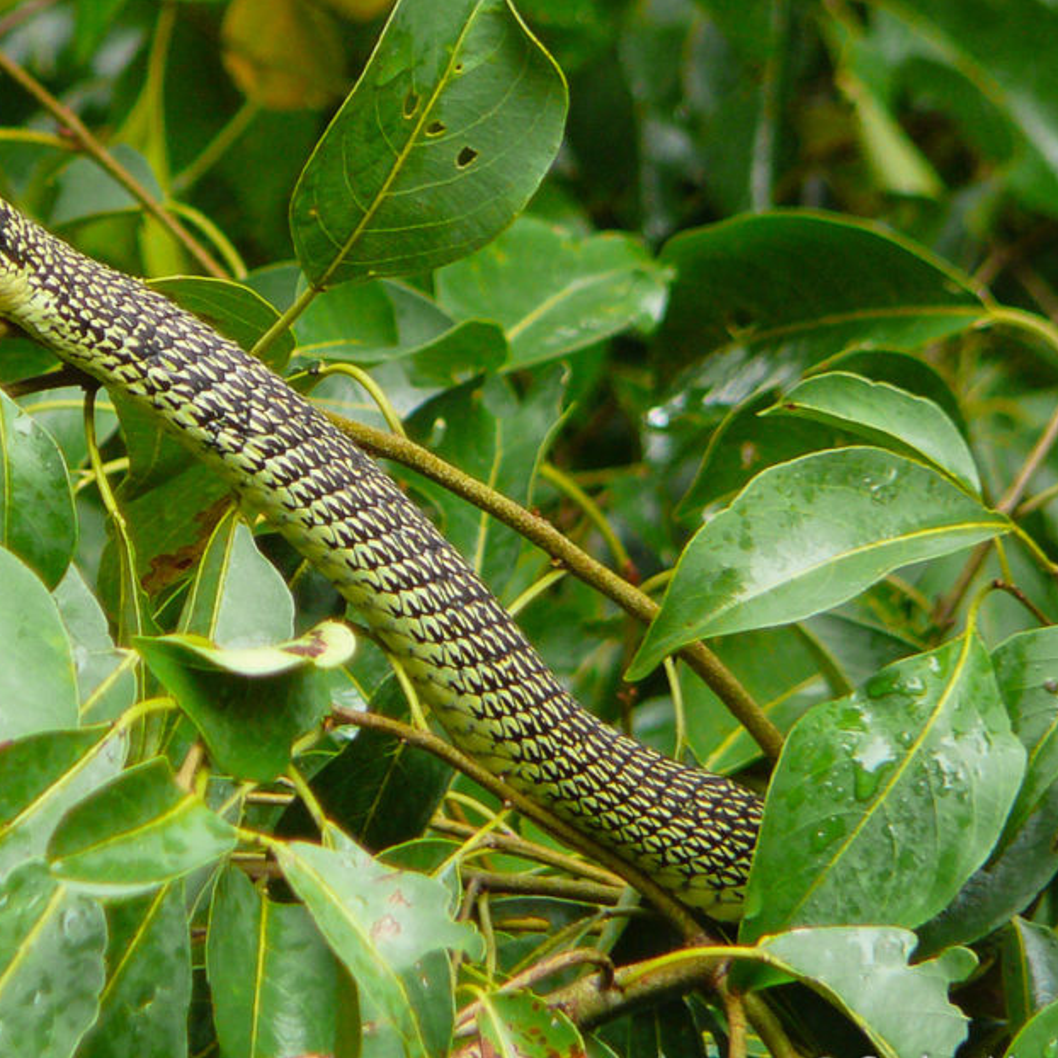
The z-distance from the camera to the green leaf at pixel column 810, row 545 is 25.6 centimetres.
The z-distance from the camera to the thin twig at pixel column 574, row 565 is 27.3 centimetres.
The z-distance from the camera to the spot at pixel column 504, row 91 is 26.0 centimetres.
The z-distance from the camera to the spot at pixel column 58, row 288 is 27.8 centimetres.
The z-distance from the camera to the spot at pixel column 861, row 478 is 26.1 centimetres.
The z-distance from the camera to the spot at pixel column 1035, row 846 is 27.0 centimetres.
